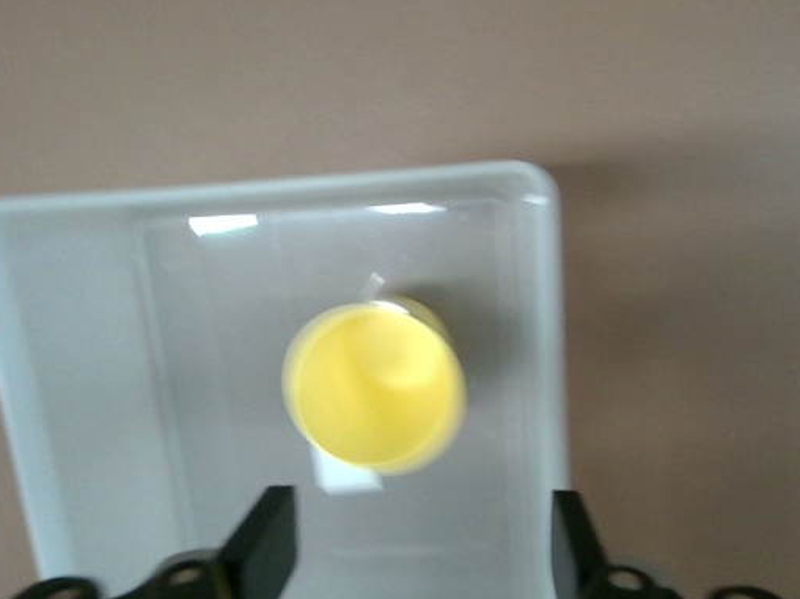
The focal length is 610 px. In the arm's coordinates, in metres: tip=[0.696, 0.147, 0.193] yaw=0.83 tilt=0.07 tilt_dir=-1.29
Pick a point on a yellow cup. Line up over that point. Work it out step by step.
Yellow cup: pixel (371, 371)
Going straight down, the gripper lands at: (448, 408)
Error right in the picture ≈ -0.047 m
Error up in the picture ≈ 0.000 m
Picture right, in the arm's axes = (cos(yaw), sin(yaw)) = (cos(0.83), sin(0.83)) = (0.675, 0.738)
Picture up, in the arm's axes = (-sin(yaw), cos(yaw)) = (-0.738, 0.675)
Move = error right × picture right + error up × picture up = -0.047 × (0.675, 0.738) + 0.000 × (-0.738, 0.675) = (-0.032, -0.035) m
New position = tip + move = (0.696, 0.147) + (-0.032, -0.035) = (0.664, 0.112) m
Length of the move = √((-0.032)² + (-0.035)²) = 0.047 m
Lined up before moving (within 0.02 m)? 0.047 ≥ 0.02, so no
